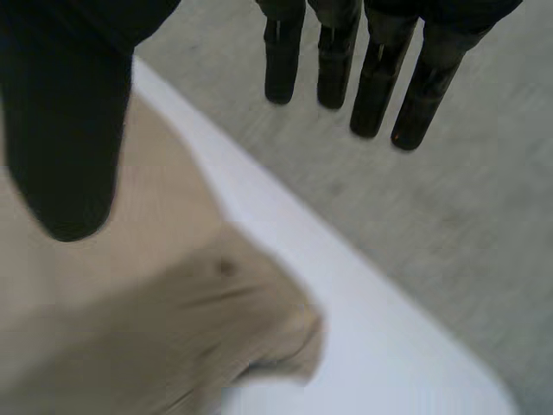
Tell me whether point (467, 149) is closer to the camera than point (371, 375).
No.
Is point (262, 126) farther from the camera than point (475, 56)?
Yes.
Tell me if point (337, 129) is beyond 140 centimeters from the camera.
No.
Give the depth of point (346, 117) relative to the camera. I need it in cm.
Somewhere near 61.8 centimeters.
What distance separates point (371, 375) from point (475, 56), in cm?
Somewhere around 49.1 centimeters.
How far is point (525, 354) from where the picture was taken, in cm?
The camera is 56.1 centimeters from point (525, 354).
